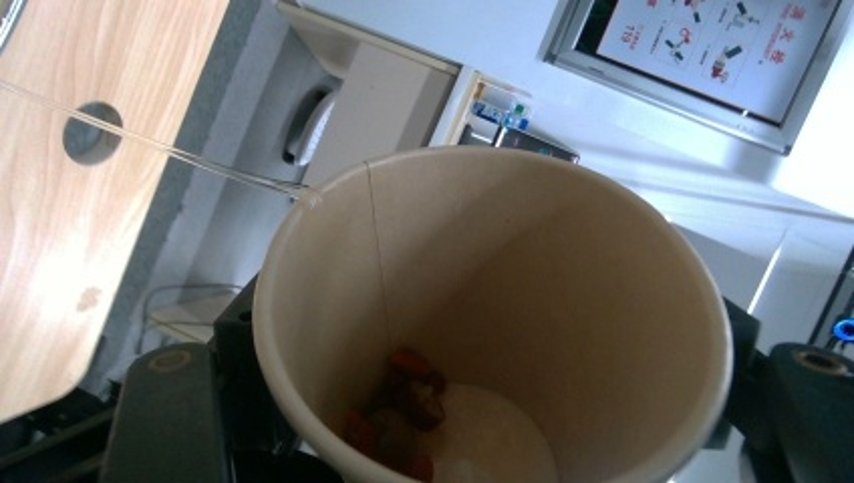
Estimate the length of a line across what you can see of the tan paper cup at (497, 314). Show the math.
Real size: about 7.3 cm
Edges: (254, 314), (724, 314)
Size in the image = 724 - 254 = 470 px
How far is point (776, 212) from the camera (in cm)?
157.7
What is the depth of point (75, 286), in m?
0.373
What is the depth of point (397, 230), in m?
0.106
